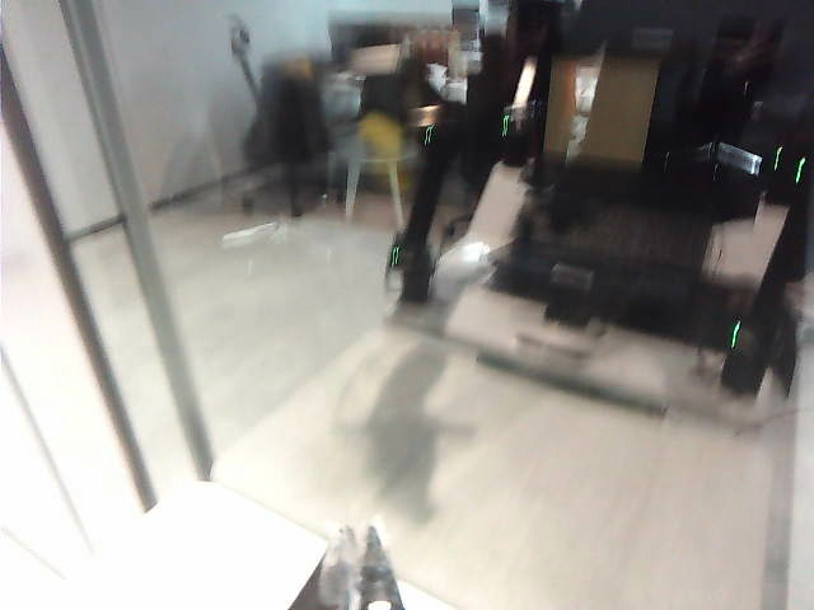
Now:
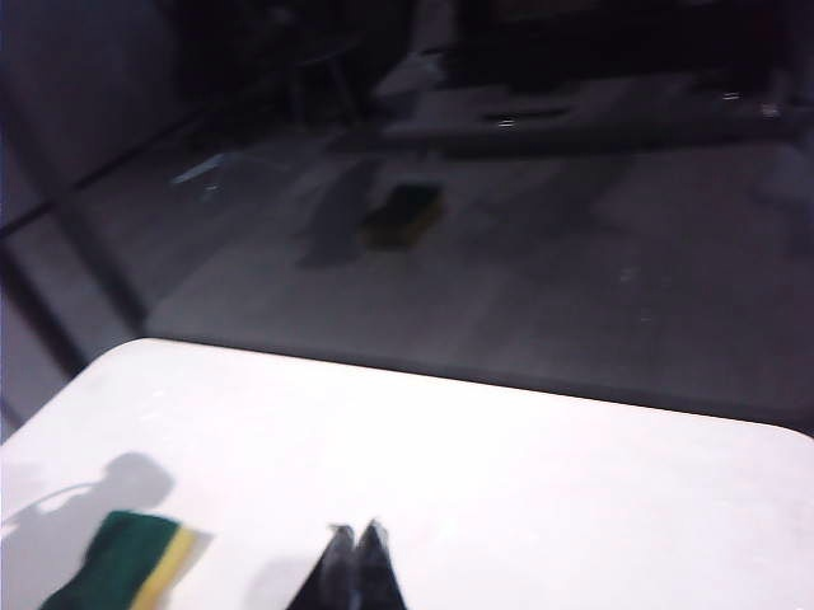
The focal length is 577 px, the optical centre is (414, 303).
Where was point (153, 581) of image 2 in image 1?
out of view
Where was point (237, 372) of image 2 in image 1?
[282, 550]
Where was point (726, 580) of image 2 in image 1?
out of view
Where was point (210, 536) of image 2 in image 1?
out of view
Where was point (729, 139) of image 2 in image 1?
[715, 430]
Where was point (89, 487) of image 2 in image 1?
out of view
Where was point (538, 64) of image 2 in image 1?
[576, 302]
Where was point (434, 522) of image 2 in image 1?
out of view
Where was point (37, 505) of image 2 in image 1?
out of view
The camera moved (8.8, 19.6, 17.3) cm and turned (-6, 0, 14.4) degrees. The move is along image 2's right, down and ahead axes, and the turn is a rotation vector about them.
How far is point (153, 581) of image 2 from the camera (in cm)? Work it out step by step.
Match in image 1: out of view, so can't triangulate
Estimated depth ≈ 42.2 cm
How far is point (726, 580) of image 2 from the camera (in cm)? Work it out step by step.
Match in image 1: out of view, so can't triangulate
Estimated depth ≈ 34.1 cm
